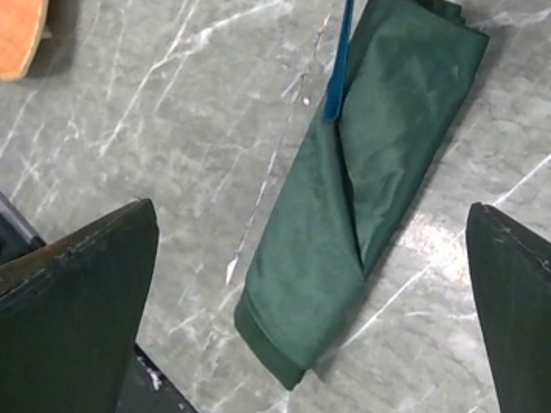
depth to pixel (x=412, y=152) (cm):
34.5
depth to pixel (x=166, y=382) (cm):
51.6
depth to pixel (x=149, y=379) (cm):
53.1
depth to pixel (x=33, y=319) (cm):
9.5
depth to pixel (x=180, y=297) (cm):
50.5
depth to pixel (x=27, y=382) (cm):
9.5
